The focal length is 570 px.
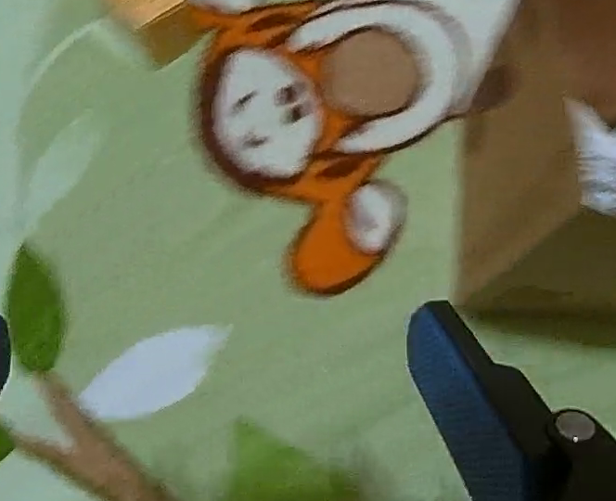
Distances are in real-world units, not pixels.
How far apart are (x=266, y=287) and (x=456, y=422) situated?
265 mm

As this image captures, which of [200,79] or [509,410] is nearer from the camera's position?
[509,410]

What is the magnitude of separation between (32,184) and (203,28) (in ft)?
0.574

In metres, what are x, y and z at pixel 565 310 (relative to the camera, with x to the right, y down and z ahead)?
(0.166, 0.043, 0.340)

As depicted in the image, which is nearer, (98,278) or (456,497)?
(456,497)

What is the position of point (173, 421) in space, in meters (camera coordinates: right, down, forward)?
(-0.079, 0.108, 0.337)

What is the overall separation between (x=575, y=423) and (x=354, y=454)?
266 millimetres

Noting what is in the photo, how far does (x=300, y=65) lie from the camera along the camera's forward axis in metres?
0.399

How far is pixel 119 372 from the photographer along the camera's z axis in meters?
0.344

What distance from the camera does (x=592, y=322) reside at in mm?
353

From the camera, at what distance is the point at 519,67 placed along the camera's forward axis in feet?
0.892

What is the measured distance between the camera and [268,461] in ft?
1.080

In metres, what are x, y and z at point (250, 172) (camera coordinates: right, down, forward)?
(-0.038, -0.053, 0.380)

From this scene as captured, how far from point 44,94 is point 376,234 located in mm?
264

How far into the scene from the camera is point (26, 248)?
1.178ft

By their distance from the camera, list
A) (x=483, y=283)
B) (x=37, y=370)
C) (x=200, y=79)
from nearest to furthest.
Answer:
(x=483, y=283) → (x=37, y=370) → (x=200, y=79)

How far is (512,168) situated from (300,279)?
0.486 feet

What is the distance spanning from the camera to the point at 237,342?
351 millimetres

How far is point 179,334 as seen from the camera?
35.2 centimetres

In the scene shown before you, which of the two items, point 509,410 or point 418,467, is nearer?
point 509,410

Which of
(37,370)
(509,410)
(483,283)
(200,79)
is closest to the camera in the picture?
(509,410)

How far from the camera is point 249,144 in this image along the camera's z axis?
385 millimetres

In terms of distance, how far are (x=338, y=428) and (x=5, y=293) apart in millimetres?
236
